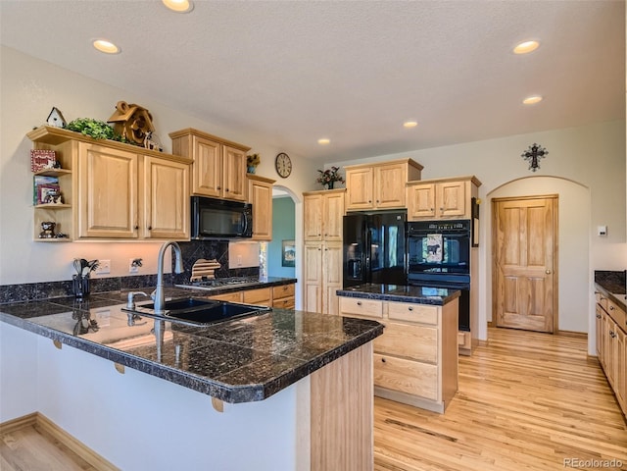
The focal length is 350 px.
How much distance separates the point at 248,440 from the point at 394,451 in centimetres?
126

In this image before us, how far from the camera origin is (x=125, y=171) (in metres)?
2.71

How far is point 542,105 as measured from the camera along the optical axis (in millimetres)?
3340

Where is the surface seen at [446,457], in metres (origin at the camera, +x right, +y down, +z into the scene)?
(0.81, 1.36, 2.16)

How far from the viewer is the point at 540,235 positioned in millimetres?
5395

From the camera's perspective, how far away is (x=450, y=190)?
4.18 m

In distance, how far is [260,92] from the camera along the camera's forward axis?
3.10 metres

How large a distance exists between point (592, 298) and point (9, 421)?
5.45 metres

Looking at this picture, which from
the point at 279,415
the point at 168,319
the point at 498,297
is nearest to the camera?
the point at 279,415

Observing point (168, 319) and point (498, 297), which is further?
point (498, 297)

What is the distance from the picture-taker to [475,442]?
2330 millimetres

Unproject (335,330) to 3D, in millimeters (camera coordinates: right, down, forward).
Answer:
(100, 429, 1600)

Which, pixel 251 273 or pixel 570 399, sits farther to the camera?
pixel 251 273

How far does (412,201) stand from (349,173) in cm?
100

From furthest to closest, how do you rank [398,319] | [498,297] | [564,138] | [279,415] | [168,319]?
[498,297] → [564,138] → [398,319] → [168,319] → [279,415]

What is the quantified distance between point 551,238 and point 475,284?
1.82 meters

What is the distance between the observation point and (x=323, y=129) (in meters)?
4.08

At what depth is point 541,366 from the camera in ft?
12.5

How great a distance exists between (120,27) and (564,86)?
3.38 metres

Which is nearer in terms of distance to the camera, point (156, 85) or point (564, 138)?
point (156, 85)

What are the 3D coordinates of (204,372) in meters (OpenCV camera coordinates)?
(-0.34, 0.42, 1.09)

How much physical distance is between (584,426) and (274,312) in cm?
242

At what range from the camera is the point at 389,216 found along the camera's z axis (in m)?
4.52
